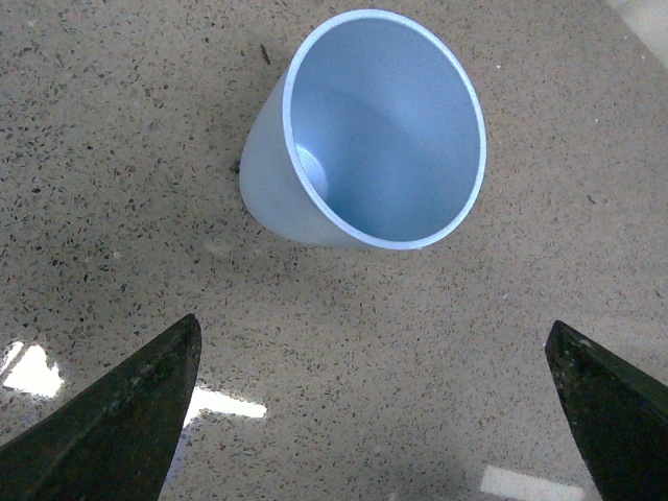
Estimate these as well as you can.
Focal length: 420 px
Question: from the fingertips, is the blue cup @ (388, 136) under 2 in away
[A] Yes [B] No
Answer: B

